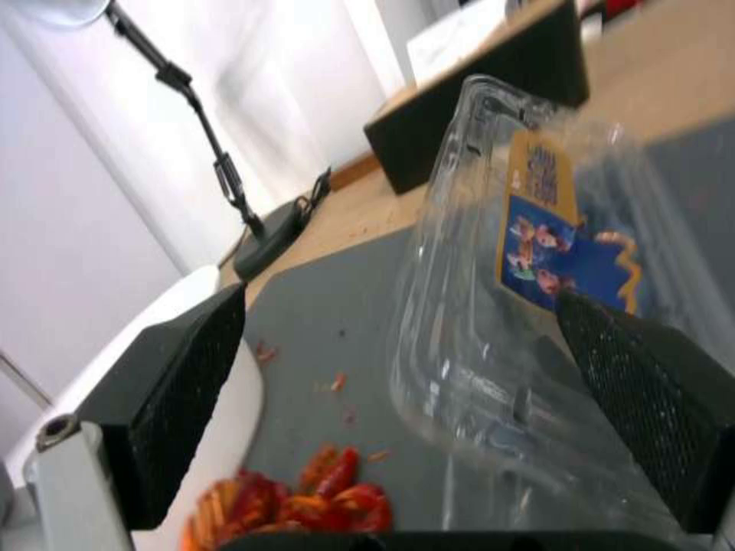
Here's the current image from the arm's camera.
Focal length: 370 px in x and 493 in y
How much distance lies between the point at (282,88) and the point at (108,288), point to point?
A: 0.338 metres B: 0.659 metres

B

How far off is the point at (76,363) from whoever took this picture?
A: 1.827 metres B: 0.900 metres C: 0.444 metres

B

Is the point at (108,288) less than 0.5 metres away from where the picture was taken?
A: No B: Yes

A

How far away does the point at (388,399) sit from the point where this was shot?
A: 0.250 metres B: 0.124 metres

A

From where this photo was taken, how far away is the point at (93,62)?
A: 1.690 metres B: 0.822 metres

B

